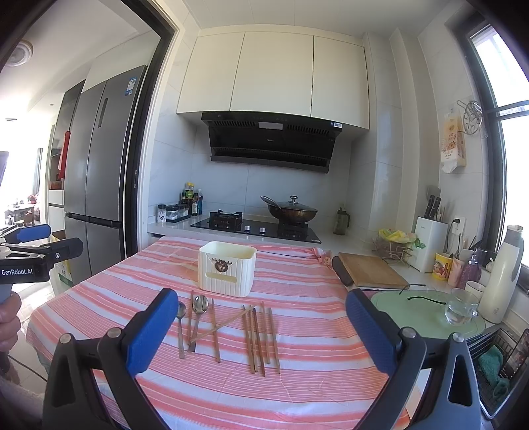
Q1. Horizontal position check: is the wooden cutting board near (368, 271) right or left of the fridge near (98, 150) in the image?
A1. right

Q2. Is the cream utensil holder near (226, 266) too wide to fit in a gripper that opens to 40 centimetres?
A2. No.

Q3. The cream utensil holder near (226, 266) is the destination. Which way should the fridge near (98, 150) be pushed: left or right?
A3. right

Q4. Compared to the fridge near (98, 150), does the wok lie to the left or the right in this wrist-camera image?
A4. right

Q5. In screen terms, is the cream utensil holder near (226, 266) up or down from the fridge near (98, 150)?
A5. down

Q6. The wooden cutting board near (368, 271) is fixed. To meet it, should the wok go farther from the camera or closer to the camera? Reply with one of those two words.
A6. closer

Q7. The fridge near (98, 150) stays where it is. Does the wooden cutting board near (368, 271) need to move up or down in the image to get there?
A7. up

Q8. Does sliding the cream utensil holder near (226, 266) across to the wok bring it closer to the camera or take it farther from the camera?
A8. farther

